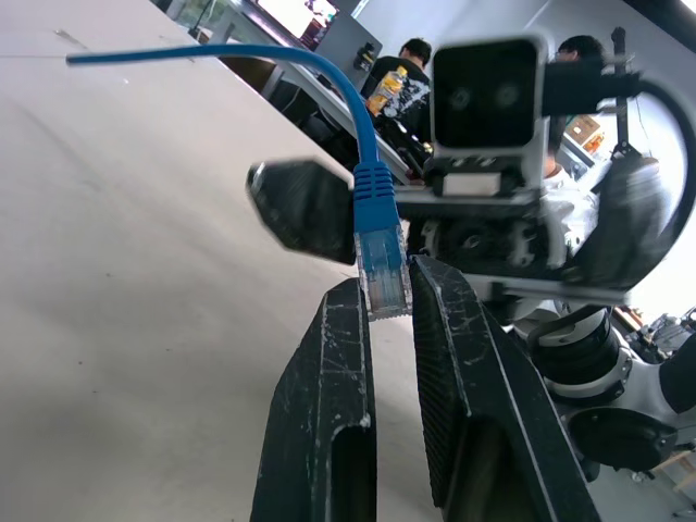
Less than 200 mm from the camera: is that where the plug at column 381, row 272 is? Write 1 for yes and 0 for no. 1
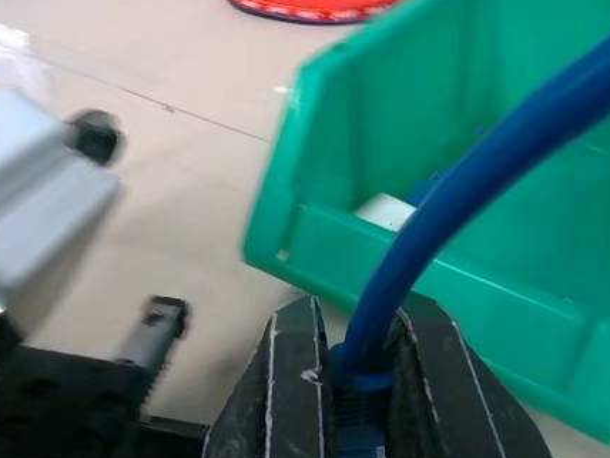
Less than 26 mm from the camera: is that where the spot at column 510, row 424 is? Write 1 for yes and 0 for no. 0
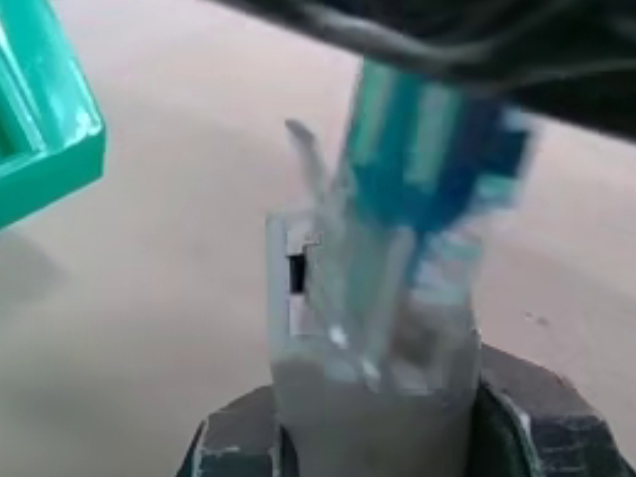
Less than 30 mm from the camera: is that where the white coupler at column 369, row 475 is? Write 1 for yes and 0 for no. 0
